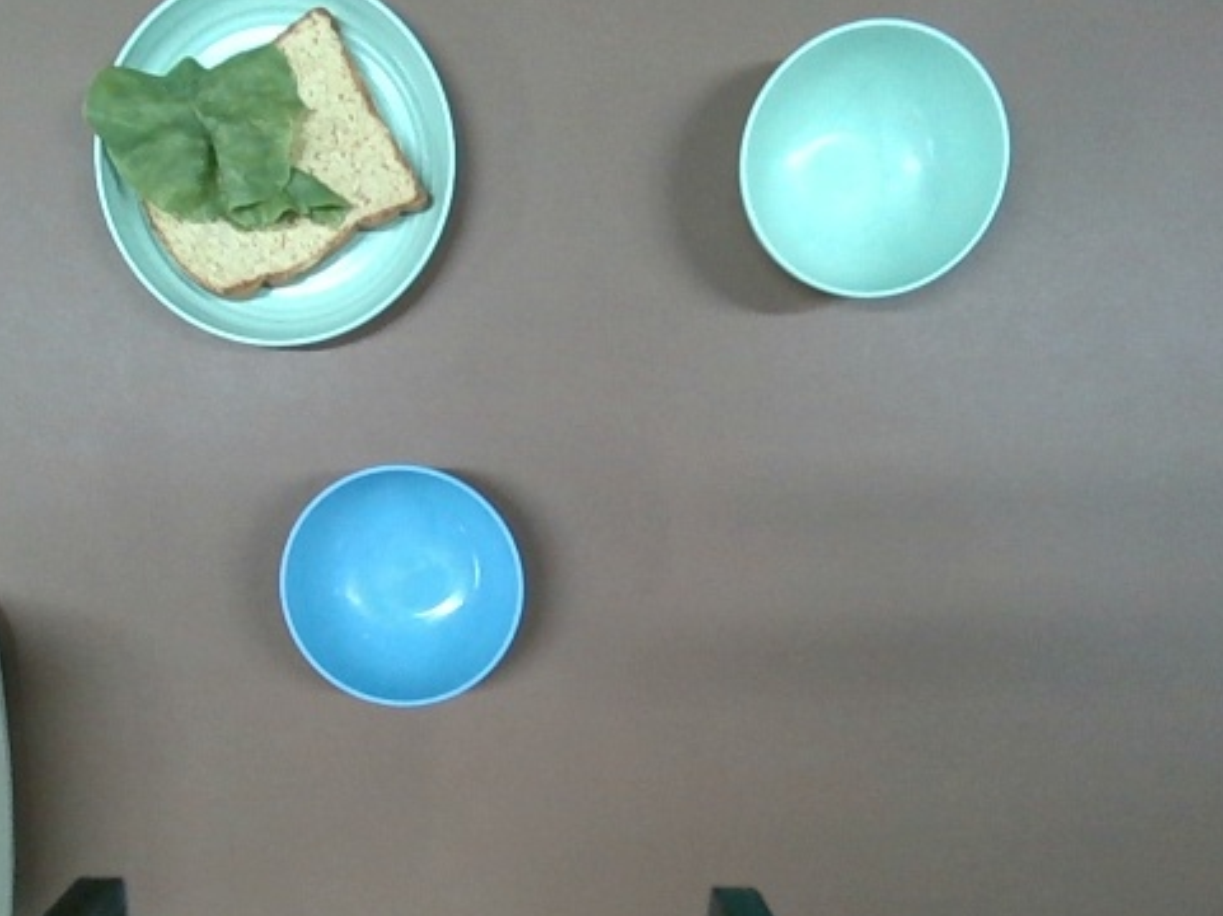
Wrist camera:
### Estimate how far from the lens the blue bowl @ (x=403, y=586) is. Use a full sentence.
The camera's distance to the blue bowl @ (x=403, y=586) comes out to 58.8 cm.

### What distance is the green bowl @ (x=875, y=159) from the camera at? Use a full sentence.
The camera's distance to the green bowl @ (x=875, y=159) comes out to 53.8 cm.

### How much is the width of the blue bowl @ (x=403, y=586)? Use a full sentence.
The blue bowl @ (x=403, y=586) is approximately 13.7 cm in width.

### Could a parallel gripper set to 9.2 cm close around the green bowl @ (x=875, y=159)? True or false?
false

